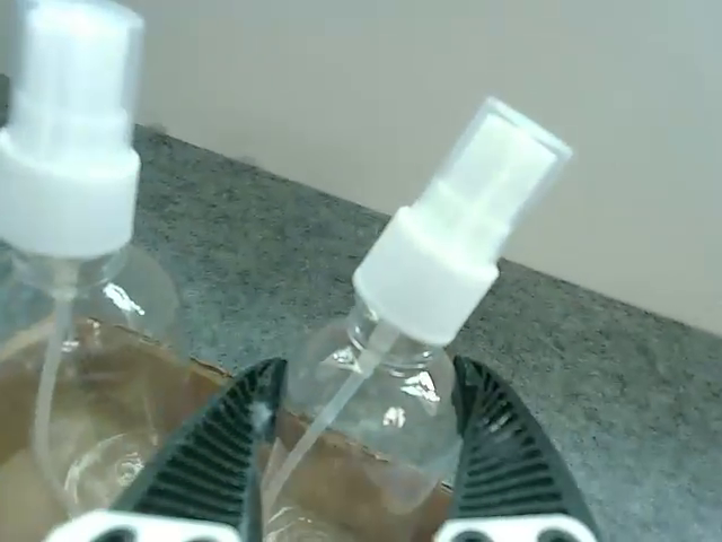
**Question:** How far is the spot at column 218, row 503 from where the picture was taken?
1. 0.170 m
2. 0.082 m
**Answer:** 2. 0.082 m

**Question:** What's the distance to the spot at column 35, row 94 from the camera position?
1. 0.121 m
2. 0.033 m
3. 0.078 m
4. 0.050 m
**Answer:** 3. 0.078 m

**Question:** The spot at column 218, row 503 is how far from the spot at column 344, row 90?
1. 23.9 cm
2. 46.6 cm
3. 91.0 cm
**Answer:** 1. 23.9 cm

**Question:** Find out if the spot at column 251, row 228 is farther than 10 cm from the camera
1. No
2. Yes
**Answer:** 2. Yes

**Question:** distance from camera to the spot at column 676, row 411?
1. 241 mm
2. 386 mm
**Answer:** 1. 241 mm

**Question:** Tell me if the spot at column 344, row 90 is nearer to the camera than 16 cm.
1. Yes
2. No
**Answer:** 2. No

